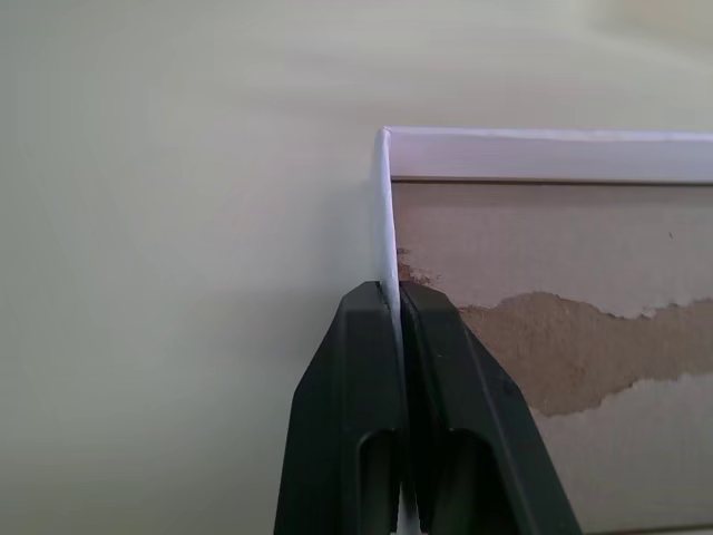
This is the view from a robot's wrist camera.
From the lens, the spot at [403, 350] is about 3.0 inches away.
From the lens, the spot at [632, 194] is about 4.9 inches away.
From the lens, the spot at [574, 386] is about 3.9 inches away.
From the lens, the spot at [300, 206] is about 4.6 inches away.
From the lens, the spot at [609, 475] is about 3.7 inches away.
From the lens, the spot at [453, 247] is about 4.3 inches away.
